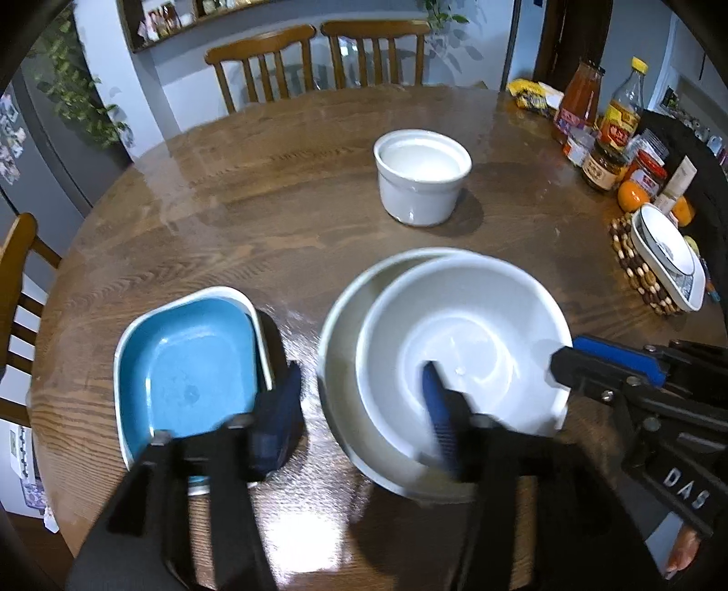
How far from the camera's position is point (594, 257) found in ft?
0.727

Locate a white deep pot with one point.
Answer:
(421,177)

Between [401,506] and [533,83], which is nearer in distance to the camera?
[401,506]

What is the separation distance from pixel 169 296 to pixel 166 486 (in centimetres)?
21.9

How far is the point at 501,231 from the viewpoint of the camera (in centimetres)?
23.8

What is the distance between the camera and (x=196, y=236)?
0.818 feet

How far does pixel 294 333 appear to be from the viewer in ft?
0.637

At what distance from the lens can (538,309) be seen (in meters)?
0.127

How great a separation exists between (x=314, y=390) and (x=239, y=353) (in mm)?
56

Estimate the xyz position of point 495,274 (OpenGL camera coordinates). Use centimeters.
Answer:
(6.9, 1.2, -13.9)

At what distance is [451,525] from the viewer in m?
0.124

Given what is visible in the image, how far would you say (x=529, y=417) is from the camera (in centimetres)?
11.6

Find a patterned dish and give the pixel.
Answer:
(680, 283)

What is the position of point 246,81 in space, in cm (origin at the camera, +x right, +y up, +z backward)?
(-45.3, 81.8, -75.1)

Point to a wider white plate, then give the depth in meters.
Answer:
[341, 328], 0.140 meters

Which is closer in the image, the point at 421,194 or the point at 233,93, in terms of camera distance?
the point at 421,194

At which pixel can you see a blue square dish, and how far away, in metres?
[191,368], 0.168 metres

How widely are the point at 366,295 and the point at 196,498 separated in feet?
0.613

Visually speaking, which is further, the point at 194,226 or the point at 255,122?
the point at 255,122

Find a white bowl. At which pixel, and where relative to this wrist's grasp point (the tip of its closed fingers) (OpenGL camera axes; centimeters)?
(464, 332), offset (5.9, 1.4, -2.7)

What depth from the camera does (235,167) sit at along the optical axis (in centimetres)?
31.0

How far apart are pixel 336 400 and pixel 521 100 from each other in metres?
0.624
